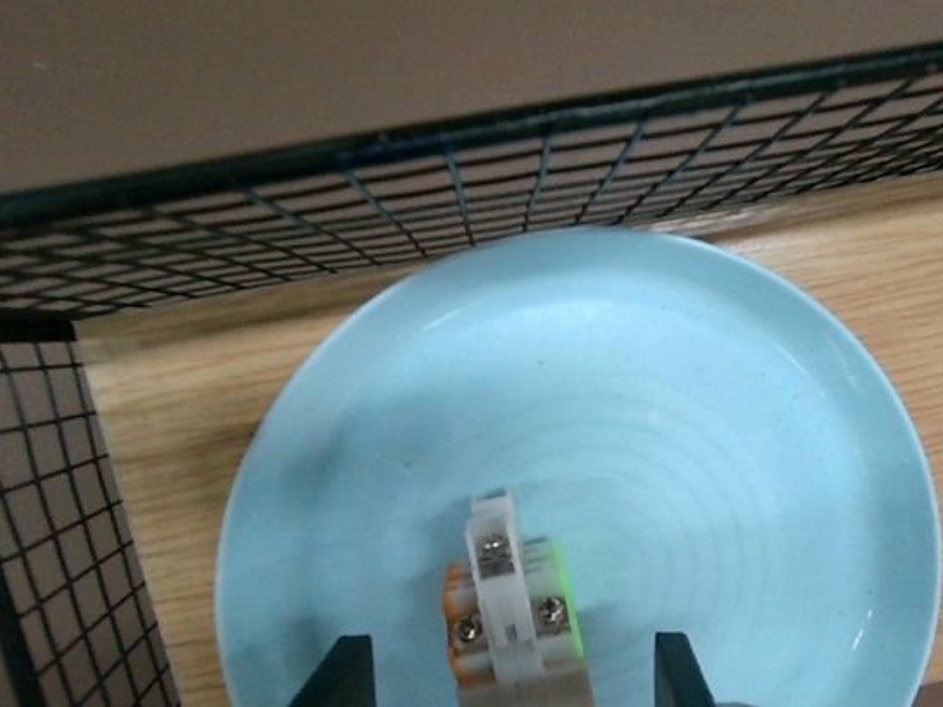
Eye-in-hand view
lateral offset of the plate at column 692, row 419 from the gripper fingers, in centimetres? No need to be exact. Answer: right: 5 cm
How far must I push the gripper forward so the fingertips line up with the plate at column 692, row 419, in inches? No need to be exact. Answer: 1 in
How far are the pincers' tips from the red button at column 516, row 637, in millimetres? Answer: 15 mm
